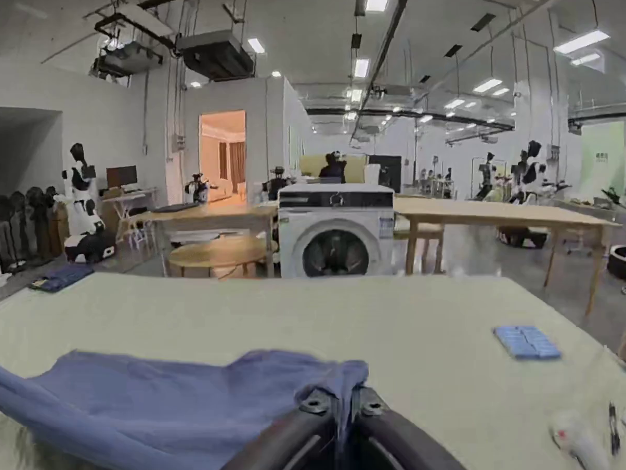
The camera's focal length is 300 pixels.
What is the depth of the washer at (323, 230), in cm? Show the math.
Real size ≈ 58.7 cm
Opposite edges: (278, 230), (393, 230)
Size in pixels = 393 - 278 = 115 px
Distance from the camera = focal length × real size / size in pixels = 300 × 58.7 / 115 = 153.1 cm
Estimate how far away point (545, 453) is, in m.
0.30
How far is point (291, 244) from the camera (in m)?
1.51
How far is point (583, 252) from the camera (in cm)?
360.0
